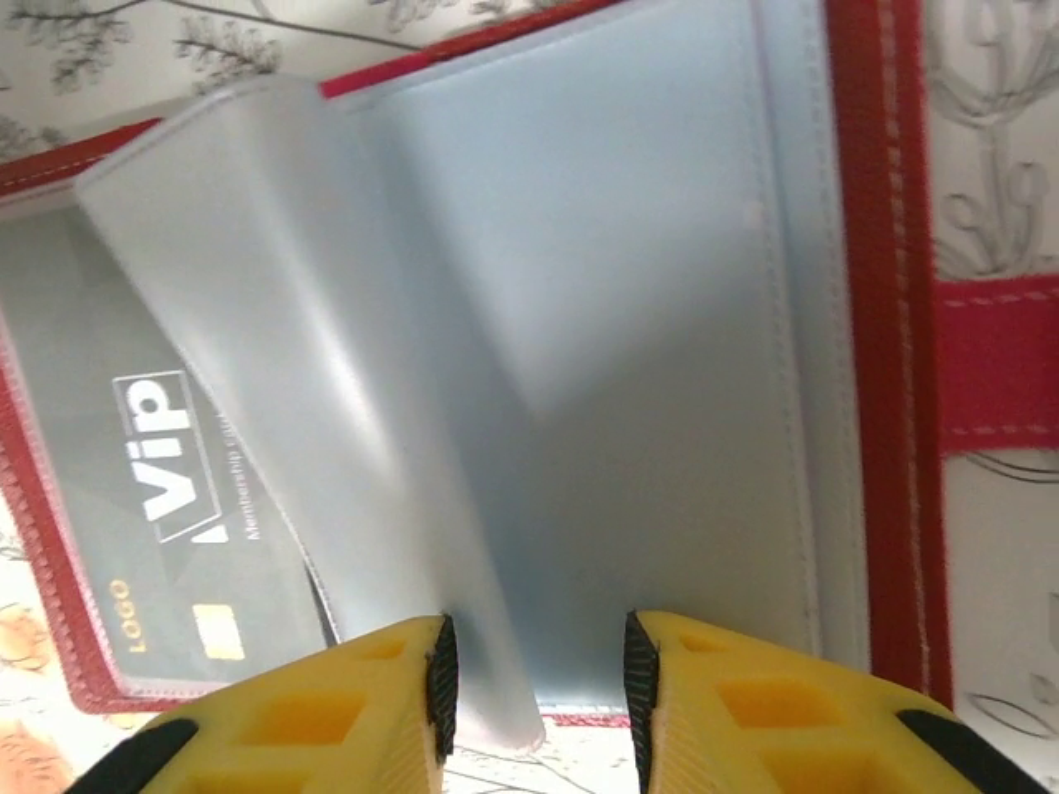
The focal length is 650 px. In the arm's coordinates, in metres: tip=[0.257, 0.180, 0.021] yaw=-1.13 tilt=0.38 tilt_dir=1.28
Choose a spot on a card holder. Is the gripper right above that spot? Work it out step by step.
Card holder: pixel (877, 248)
Going straight down, the gripper lands at: (551, 625)
Gap right in the image ≈ 0.041 m
Gap up in the image ≈ 0.055 m
Image right, in the arm's axes = (cos(yaw), sin(yaw)) = (cos(-1.13), sin(-1.13)) = (0.427, -0.904)
Image up, in the arm's axes = (-sin(yaw), cos(yaw)) = (0.904, 0.427)
Move = gap right · image right + gap up · image up = 0.041 · (0.427, -0.904) + 0.055 · (0.904, 0.427) = (0.067, -0.014) m
Goal = tip + move = (0.257, 0.180) + (0.067, -0.014) = (0.324, 0.166) m
Distance to move = √(0.067² + (-0.014)²) = 0.068 m
Lined up (within 0.02 m)? 0.068 ≥ 0.02, so no
